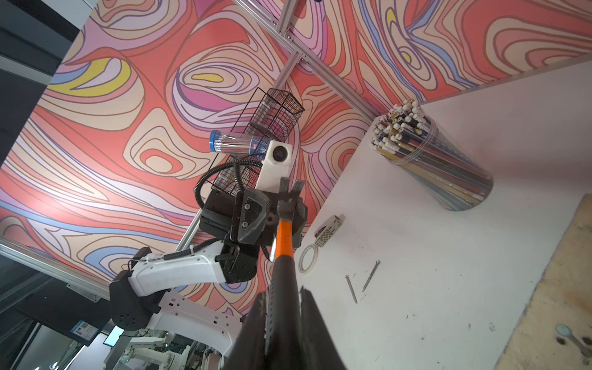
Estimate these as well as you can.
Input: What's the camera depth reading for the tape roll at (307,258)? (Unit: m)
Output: 0.703
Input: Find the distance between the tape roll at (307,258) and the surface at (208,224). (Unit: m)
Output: 0.439
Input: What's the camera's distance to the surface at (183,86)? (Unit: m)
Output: 0.650
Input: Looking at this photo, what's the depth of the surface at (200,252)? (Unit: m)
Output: 0.398
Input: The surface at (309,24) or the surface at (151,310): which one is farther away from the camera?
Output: surface at (309,24)
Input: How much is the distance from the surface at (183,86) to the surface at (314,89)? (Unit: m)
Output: 0.445
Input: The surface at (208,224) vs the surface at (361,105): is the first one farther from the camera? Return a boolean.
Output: False
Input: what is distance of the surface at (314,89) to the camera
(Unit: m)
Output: 0.766
